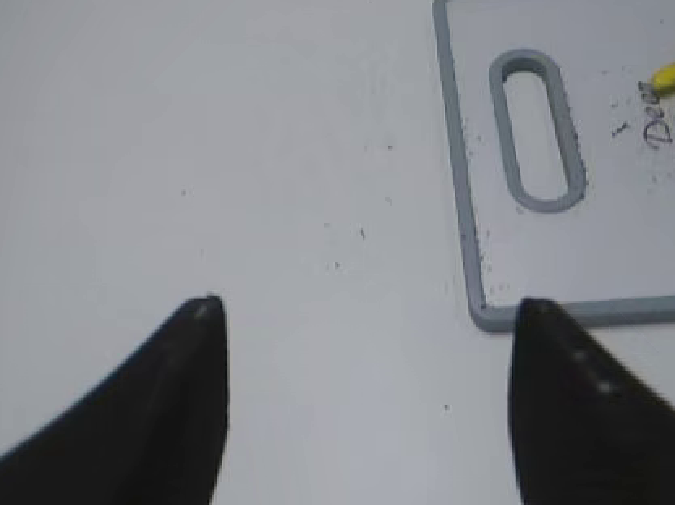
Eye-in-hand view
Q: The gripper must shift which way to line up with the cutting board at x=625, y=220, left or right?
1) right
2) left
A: 1)
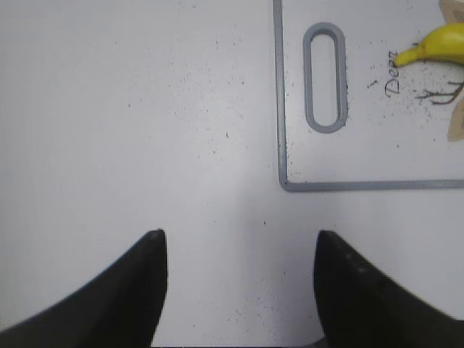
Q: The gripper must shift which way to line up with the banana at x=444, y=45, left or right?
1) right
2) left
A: 1)
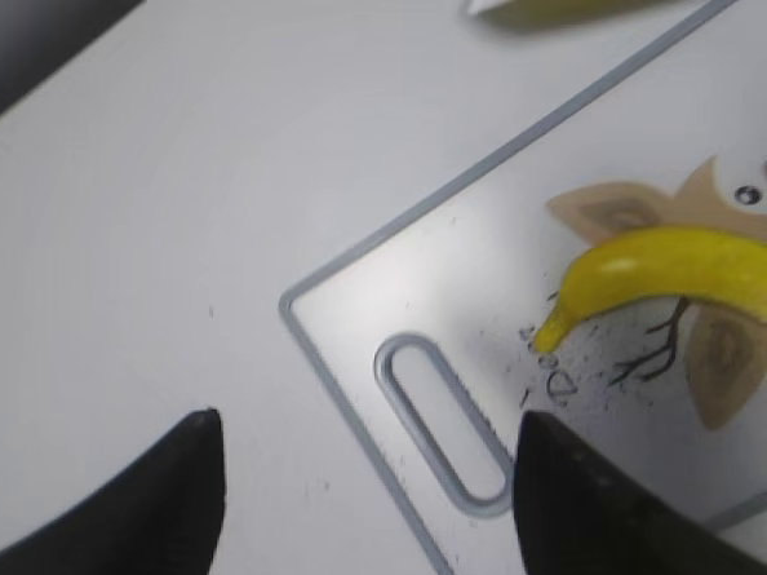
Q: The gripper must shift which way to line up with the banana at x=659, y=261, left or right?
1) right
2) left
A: 1)
